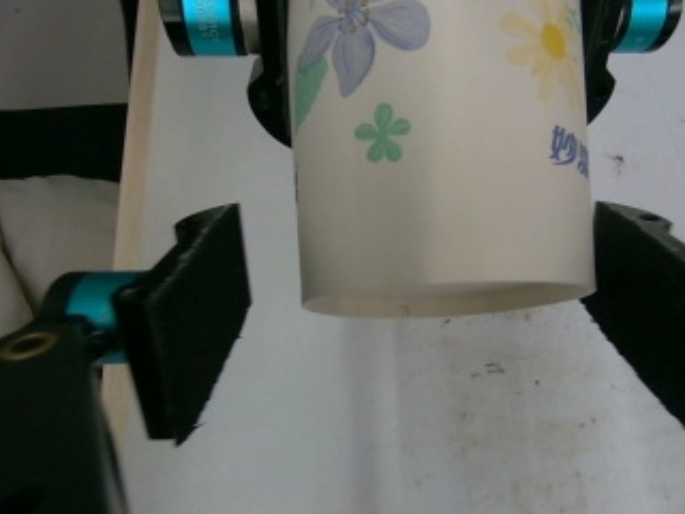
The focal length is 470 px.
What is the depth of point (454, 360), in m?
0.217
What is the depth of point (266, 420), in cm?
20.0
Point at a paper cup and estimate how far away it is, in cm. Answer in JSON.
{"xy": [446, 213], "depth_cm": 6.3}
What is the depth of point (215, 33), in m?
0.094
